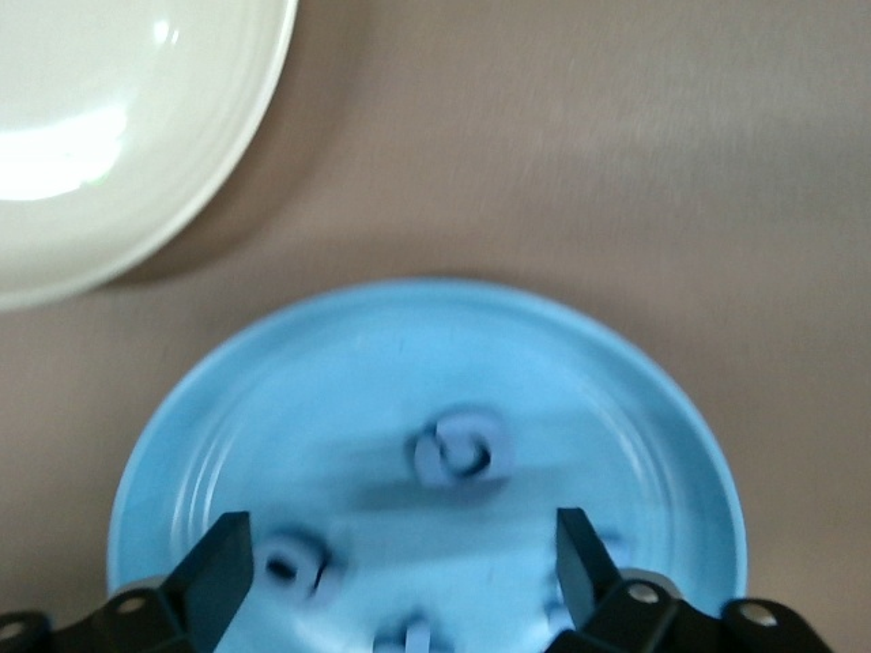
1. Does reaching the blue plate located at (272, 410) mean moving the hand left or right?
Hmm, left.
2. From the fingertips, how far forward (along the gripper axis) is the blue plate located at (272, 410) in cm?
Roughly 1.3 cm.
